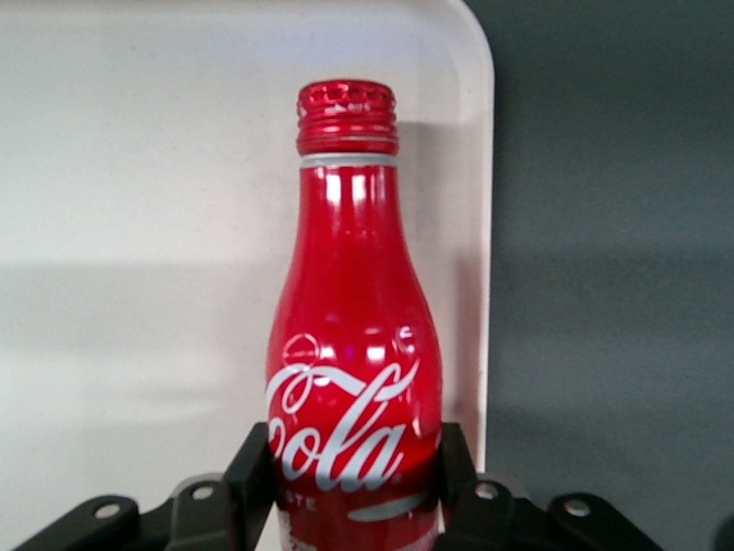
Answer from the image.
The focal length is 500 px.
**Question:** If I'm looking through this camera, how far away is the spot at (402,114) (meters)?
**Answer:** 0.172 m.

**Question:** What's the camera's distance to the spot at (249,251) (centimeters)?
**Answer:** 17.8 cm.

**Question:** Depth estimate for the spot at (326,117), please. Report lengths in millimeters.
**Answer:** 122 mm.

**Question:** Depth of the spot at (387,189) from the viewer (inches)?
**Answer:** 5.0 in.

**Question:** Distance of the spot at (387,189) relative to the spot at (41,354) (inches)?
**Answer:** 5.7 in.

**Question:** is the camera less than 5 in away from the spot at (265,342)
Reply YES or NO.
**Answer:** NO.

